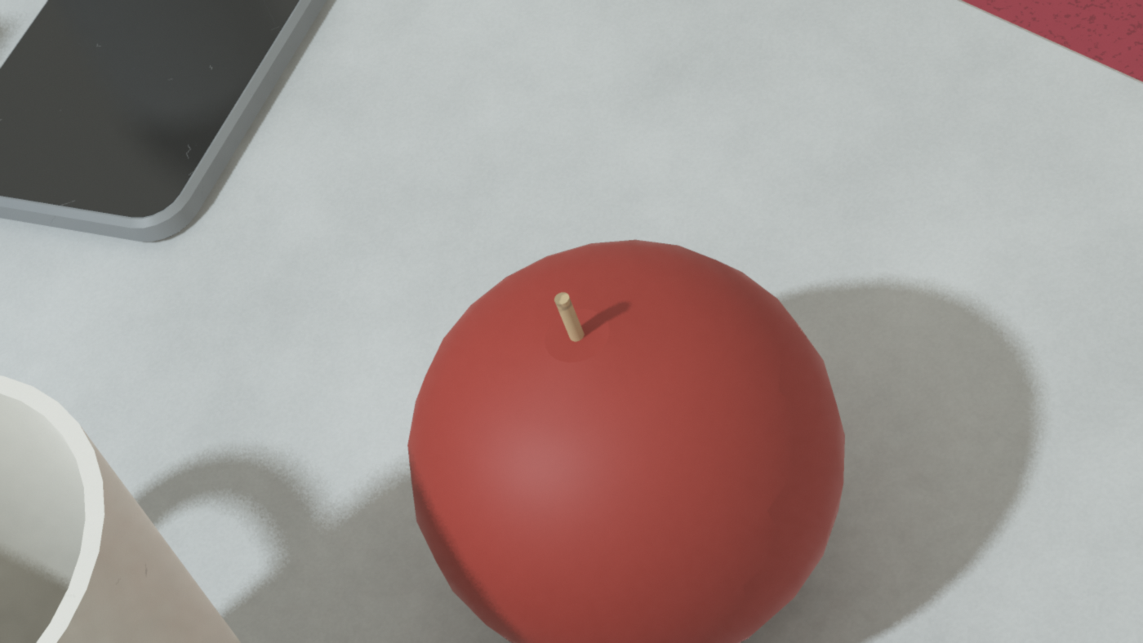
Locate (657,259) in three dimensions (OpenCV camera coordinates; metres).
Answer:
(0.015, -0.011, 0.372)

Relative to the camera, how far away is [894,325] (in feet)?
1.426

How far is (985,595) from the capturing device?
39.2 centimetres

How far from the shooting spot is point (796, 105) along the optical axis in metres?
0.480

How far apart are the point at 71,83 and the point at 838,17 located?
19.3cm

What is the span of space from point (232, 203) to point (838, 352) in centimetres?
15.7

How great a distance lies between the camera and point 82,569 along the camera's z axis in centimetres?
30.9

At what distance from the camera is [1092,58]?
1.535m

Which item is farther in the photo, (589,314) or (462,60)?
(462,60)

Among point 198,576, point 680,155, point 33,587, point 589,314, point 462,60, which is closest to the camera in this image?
point 589,314

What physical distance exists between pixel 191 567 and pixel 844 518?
0.136 metres

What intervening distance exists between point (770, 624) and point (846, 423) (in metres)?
0.047

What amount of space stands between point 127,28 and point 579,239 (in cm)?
14.7

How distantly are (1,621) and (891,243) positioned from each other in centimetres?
19.5

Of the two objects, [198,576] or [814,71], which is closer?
[198,576]

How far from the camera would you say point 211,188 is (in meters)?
0.509

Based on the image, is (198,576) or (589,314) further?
(198,576)

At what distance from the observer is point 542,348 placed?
0.359 m

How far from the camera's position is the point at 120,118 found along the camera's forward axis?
523 millimetres

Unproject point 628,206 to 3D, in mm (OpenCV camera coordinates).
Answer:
(13, -26, 474)

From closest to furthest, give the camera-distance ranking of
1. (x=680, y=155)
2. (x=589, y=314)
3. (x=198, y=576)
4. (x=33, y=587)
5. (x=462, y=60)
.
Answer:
(x=589, y=314) → (x=33, y=587) → (x=198, y=576) → (x=680, y=155) → (x=462, y=60)

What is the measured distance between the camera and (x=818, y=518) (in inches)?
14.43

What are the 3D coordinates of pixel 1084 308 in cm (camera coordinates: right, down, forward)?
(10.3, -0.3, 42.6)
